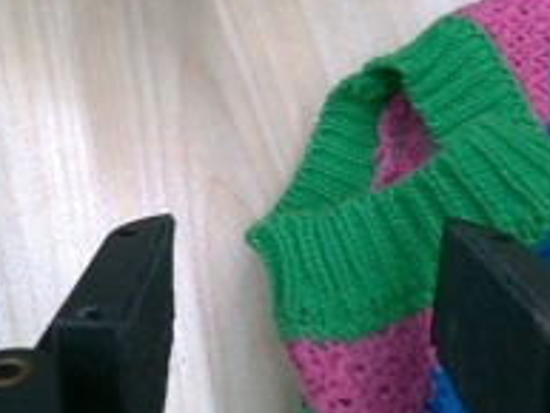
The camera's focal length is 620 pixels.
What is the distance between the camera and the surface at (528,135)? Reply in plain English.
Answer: About 11.6 cm.
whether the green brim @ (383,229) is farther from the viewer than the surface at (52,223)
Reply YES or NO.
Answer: NO
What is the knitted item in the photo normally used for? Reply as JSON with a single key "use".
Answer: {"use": "being worn to keep warm"}
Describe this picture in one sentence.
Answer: Two black gripper fingers are held over a pale wood-grain surface where a knitted item with a ribbed green edge and pink and blue sections is lying.
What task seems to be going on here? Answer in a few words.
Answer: Picking up or handling a knitted garment
